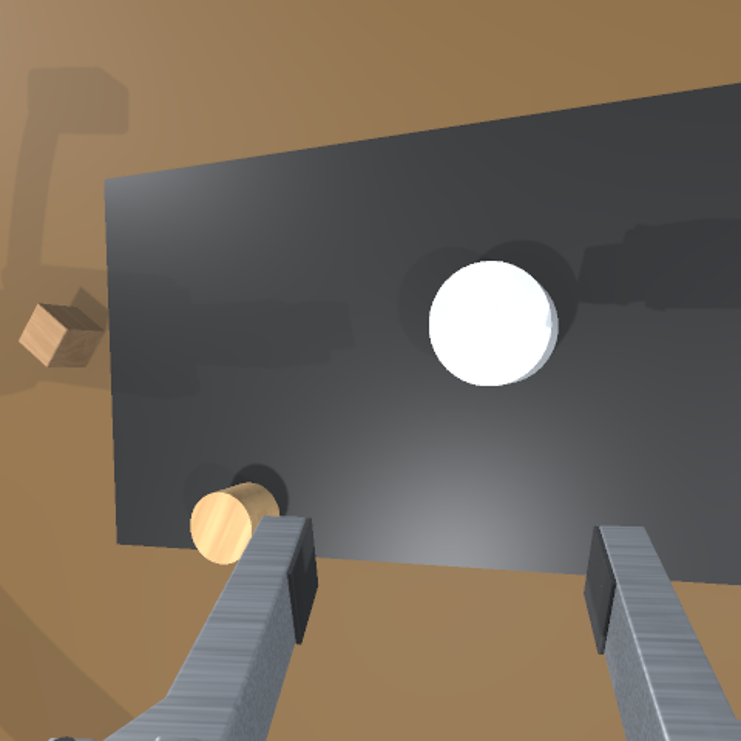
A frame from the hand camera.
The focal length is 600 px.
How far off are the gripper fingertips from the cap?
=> approx. 14.2 centimetres
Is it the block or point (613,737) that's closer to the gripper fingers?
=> point (613,737)
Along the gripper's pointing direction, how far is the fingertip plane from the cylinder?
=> approx. 13.5 centimetres
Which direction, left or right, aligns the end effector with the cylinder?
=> left
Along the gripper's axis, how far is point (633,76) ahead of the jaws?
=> approx. 19.9 centimetres
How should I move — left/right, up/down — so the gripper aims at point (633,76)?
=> right 7.7 centimetres, then up 9.6 centimetres
